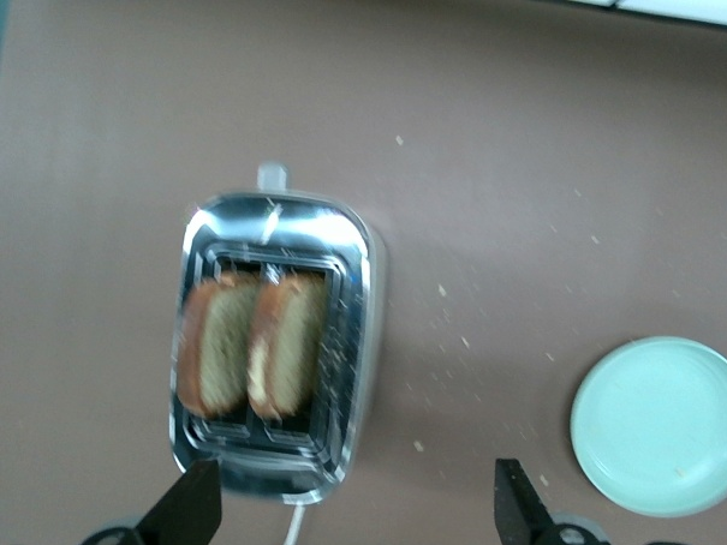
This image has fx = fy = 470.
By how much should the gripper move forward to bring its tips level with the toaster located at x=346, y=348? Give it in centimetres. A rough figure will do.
20 cm

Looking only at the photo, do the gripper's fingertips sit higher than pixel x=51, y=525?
Yes

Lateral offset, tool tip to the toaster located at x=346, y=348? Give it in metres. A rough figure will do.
Left by 0.02 m

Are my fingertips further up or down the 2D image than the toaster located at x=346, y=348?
Down

